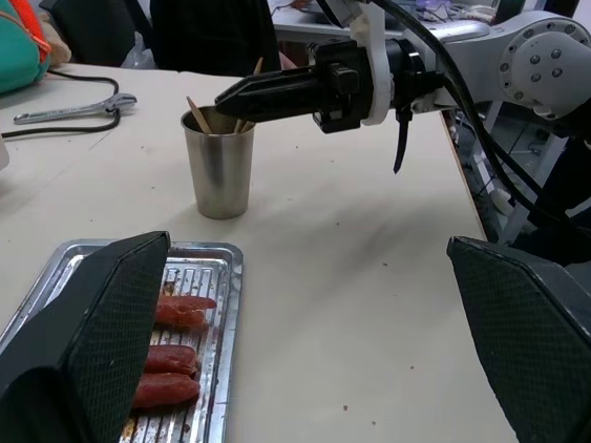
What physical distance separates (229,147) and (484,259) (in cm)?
25.0

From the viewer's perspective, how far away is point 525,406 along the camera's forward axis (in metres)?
0.073

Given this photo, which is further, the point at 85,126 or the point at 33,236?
the point at 85,126

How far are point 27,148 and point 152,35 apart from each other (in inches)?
24.08

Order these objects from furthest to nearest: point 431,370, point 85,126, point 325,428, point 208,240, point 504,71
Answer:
1. point 85,126
2. point 208,240
3. point 504,71
4. point 431,370
5. point 325,428

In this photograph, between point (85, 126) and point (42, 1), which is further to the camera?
point (42, 1)

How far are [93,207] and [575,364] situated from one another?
37.6 centimetres

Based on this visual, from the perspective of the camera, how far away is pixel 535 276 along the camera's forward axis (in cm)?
7.3

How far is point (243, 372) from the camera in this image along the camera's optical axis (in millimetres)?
231

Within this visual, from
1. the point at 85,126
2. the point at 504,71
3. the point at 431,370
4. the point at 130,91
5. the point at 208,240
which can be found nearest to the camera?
the point at 431,370

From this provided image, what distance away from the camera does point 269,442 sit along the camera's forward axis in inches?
7.90

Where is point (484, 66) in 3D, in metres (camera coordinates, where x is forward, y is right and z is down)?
(0.282, 0.129, -0.106)

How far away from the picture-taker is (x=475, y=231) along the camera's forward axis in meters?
0.368

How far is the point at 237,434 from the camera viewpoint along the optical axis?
20.2cm

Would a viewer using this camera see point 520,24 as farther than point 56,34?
No

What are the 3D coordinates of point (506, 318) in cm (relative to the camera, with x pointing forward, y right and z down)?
(7.9, 4.0, 1.9)

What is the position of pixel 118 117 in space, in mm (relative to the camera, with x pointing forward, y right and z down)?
(513, -226, -133)

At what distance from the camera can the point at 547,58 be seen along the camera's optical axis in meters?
0.274

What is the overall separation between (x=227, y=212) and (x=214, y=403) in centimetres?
17.9

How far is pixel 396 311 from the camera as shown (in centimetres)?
28.1

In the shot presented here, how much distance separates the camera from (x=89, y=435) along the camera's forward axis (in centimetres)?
6.1

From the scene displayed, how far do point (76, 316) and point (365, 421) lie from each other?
7.60 inches

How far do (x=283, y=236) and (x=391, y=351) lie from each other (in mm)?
133
